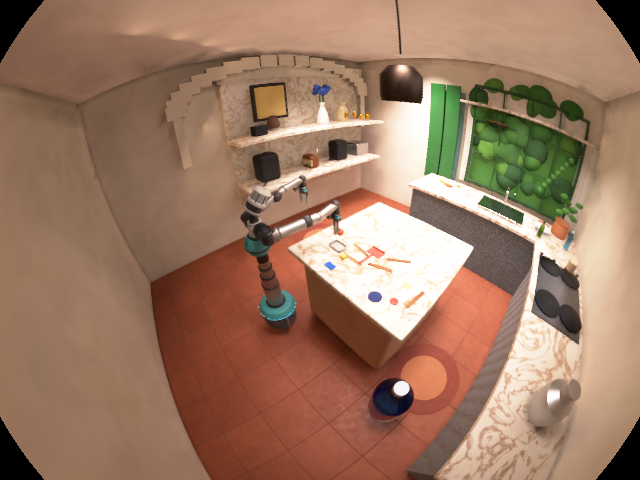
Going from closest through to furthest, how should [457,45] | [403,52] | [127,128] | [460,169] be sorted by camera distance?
[457,45] → [127,128] → [403,52] → [460,169]

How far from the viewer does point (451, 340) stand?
73.82 inches

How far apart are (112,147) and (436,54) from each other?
4.641m

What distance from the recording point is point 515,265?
2015mm

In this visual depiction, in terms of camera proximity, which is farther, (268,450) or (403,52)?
(403,52)

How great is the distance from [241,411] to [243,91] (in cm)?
372.8

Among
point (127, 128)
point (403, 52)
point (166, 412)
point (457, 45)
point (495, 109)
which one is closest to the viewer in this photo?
point (166, 412)

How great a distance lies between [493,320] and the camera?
76.39 inches

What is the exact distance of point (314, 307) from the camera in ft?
7.334

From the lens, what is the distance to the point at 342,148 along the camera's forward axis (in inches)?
138.49

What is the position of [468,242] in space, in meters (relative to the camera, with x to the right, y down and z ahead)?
(2.020, 0.034, 2.529)

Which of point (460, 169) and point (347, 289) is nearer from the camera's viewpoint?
point (347, 289)

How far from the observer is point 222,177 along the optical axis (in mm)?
2995

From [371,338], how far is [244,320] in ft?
4.855

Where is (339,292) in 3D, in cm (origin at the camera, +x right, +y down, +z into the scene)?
(13.5, 36.3, 148.9)

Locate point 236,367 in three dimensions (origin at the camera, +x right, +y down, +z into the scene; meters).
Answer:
(-0.828, 1.265, 1.826)

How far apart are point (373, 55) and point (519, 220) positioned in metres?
3.414

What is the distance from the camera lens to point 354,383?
167.4 centimetres

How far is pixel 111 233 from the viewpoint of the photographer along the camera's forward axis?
1.873 metres

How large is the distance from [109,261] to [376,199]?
4695mm

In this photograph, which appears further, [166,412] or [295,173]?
[295,173]

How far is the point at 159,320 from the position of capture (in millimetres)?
2237

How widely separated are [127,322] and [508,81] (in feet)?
17.780
